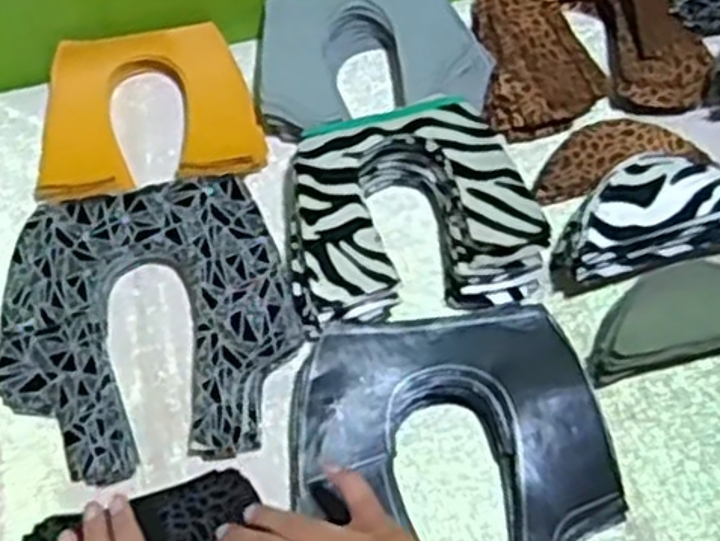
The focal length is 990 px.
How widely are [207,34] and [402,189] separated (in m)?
0.187

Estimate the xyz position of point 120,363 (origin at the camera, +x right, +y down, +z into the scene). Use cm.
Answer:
(-16.3, 6.3, 67.1)

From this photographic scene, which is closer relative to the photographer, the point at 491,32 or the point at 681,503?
the point at 681,503

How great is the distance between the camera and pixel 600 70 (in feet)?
2.368

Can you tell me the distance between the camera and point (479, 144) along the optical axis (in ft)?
2.171

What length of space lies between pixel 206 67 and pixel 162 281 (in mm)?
164

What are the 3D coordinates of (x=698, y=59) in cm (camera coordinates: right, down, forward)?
(23.9, -14.9, 70.9)

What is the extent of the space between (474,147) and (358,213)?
3.53 inches

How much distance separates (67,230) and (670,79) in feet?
1.418

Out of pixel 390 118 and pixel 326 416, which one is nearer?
pixel 326 416

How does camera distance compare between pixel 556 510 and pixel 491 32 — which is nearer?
pixel 556 510

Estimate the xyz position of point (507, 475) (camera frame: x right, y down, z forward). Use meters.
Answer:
(0.090, 0.124, 0.610)

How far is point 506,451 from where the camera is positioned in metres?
0.609

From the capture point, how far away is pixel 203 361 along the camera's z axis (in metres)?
0.645

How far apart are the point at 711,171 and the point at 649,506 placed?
0.209 meters

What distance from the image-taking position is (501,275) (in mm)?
646

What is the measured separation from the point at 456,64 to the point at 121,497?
0.367m

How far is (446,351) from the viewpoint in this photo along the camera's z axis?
631mm

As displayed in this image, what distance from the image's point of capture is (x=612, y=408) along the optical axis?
63.6 cm

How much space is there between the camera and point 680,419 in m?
0.632

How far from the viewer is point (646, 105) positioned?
700 mm
